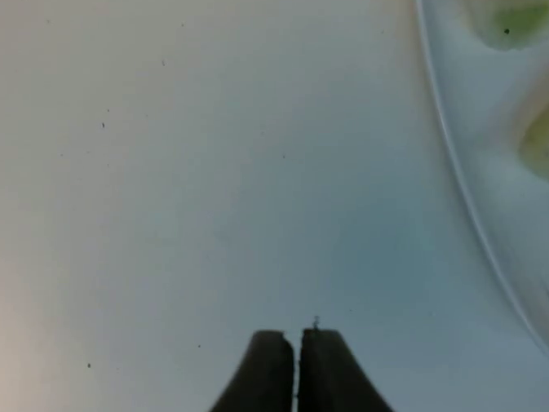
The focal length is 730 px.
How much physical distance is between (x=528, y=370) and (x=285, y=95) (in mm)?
161

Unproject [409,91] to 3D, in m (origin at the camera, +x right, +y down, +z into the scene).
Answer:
(0.058, -0.049, 0.316)

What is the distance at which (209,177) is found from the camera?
0.297 m

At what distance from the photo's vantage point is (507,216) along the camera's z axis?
0.322 m

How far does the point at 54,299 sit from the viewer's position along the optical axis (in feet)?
0.929

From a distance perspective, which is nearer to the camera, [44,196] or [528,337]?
[44,196]

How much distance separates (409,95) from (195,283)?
12.1cm

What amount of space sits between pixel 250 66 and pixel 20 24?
0.090 m

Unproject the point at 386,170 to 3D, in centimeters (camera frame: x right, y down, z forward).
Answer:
(4.8, -1.5, 31.3)

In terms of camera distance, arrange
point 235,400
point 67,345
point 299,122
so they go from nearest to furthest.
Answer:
point 235,400
point 67,345
point 299,122

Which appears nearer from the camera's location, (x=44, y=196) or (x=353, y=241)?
(x=44, y=196)

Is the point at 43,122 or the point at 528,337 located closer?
the point at 43,122

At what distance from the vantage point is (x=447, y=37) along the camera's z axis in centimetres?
31.8

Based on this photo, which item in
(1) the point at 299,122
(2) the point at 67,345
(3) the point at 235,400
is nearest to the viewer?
(3) the point at 235,400

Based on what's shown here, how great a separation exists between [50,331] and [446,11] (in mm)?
210

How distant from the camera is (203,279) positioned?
29.5cm

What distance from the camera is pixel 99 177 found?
28.8cm

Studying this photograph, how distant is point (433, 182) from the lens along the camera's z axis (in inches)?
12.49

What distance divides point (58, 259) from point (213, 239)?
2.36 inches

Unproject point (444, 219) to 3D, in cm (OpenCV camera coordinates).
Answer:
(7.3, 0.6, 31.8)

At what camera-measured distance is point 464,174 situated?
0.318m

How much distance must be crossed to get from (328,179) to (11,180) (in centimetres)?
12.5

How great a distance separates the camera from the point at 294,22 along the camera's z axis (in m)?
0.307
